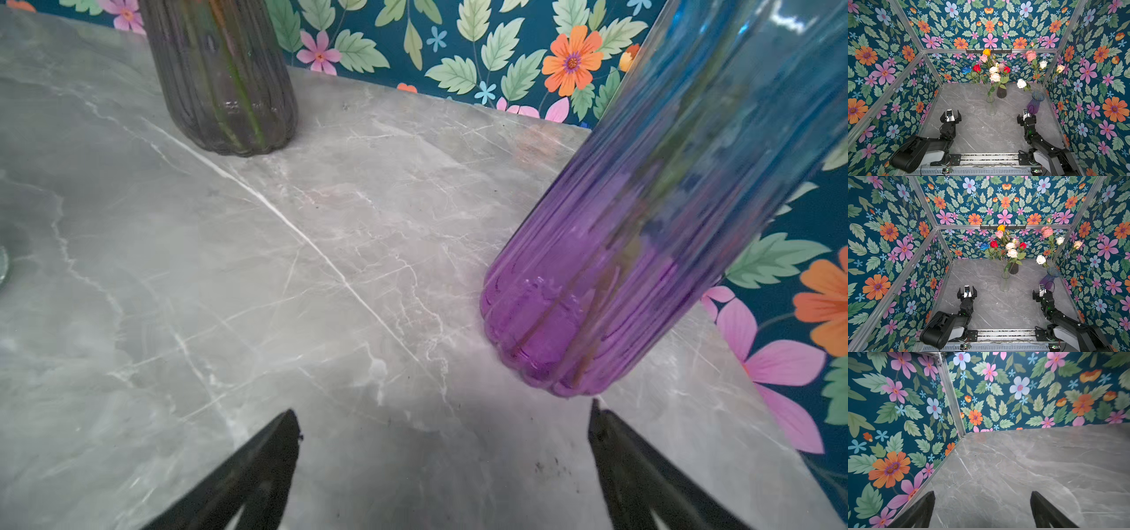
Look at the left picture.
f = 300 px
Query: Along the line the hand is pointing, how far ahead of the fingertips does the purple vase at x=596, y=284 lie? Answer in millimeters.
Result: 58 millimeters.
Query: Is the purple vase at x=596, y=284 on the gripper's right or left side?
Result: Right.
